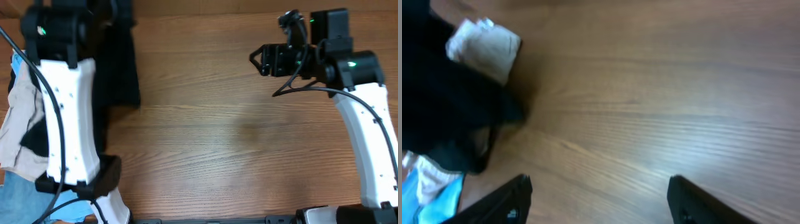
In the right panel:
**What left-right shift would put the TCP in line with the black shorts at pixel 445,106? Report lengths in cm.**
Left by 30.3 cm.

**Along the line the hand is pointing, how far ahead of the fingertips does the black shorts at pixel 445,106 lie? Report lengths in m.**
Around 0.284 m.

